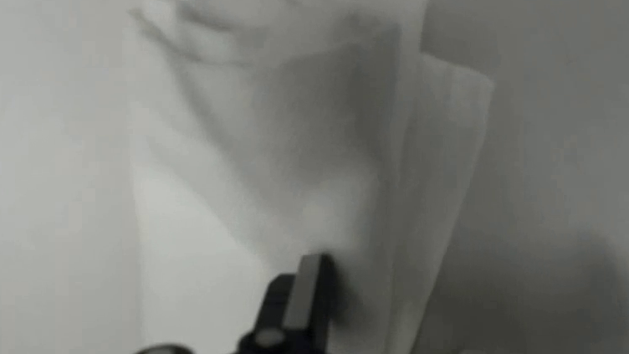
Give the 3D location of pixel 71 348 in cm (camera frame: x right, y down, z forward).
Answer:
(-11.0, 7.8, 28.8)

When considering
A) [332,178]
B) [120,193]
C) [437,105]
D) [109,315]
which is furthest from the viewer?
[109,315]

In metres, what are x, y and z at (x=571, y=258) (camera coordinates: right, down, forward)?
(0.082, 0.026, 0.187)

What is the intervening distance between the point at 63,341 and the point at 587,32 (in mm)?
253

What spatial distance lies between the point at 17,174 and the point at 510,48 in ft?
0.655

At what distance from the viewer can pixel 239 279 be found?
0.185 meters

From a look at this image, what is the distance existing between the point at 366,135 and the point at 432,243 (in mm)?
55

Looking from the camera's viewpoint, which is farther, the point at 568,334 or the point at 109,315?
the point at 109,315

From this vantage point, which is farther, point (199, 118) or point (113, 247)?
point (113, 247)

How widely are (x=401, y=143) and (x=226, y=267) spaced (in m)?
0.065

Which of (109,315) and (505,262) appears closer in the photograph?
(505,262)

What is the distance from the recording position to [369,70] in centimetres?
16.7

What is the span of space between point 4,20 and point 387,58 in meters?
0.148

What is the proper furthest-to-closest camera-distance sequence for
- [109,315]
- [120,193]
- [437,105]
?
1. [109,315]
2. [120,193]
3. [437,105]

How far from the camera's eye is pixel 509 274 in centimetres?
19.7

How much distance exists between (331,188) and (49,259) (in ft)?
0.542

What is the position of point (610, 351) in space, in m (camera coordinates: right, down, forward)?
(0.098, 0.058, 0.192)

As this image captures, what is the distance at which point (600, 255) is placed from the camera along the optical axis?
18.3cm

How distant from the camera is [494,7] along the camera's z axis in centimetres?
17.2

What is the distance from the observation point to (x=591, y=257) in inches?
7.26

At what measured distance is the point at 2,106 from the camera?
252mm

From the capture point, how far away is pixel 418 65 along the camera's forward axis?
183 mm

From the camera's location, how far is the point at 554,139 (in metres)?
0.177
